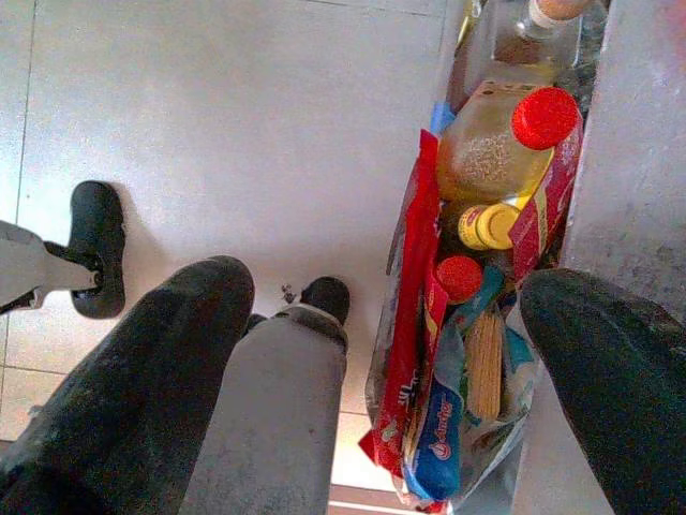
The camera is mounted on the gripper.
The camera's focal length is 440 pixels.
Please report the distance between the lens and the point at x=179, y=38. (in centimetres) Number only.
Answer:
60.6
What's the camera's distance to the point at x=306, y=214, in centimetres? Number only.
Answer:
62.7
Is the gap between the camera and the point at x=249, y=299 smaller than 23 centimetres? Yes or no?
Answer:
yes
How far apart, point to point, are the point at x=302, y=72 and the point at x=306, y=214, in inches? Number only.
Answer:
7.9
